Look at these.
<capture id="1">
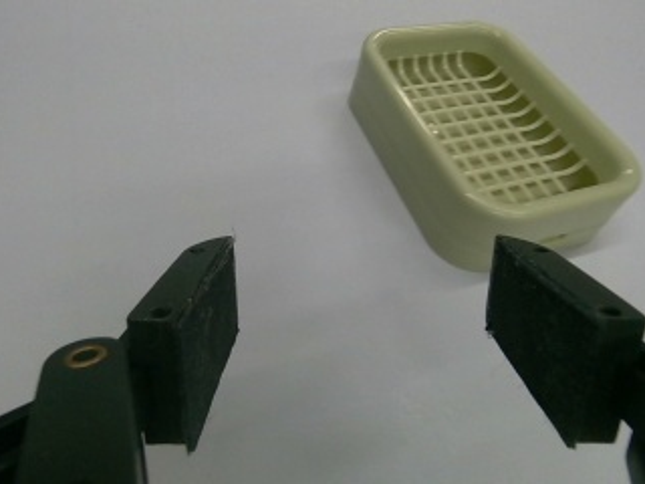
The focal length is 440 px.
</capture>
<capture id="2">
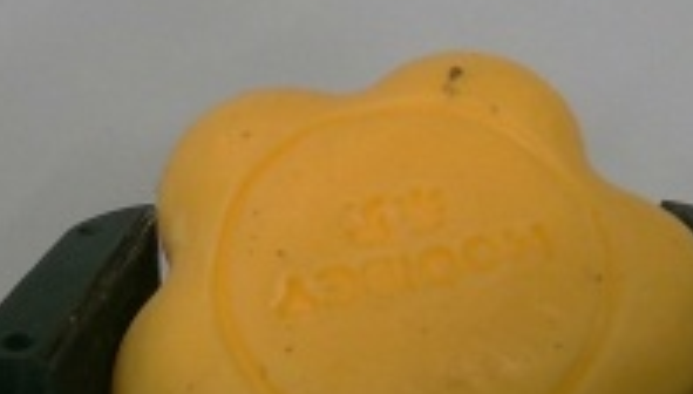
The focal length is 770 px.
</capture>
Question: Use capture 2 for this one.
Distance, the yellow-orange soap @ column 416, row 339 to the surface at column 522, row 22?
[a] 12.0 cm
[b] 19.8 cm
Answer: [a] 12.0 cm

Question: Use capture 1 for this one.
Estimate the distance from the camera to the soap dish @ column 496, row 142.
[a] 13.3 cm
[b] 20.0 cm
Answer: [b] 20.0 cm

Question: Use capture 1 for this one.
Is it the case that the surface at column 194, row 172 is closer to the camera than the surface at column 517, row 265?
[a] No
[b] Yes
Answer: [a] No

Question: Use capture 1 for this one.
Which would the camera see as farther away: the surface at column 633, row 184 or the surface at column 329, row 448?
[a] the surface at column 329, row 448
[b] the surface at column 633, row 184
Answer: [b] the surface at column 633, row 184

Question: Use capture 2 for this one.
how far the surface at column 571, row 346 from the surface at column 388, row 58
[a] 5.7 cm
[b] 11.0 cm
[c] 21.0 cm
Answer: [b] 11.0 cm

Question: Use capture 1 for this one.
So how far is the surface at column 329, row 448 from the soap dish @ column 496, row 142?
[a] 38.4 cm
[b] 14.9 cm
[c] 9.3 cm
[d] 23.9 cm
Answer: [b] 14.9 cm

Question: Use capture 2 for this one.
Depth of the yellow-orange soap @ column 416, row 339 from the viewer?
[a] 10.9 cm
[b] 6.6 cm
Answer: [b] 6.6 cm

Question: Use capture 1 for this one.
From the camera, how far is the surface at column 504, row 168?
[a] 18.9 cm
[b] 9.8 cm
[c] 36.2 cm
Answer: [a] 18.9 cm

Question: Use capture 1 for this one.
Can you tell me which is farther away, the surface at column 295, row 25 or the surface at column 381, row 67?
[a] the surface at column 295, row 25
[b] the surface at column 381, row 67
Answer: [a] the surface at column 295, row 25

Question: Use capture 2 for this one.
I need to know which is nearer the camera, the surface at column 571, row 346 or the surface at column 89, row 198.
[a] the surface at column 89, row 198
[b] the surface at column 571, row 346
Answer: [b] the surface at column 571, row 346

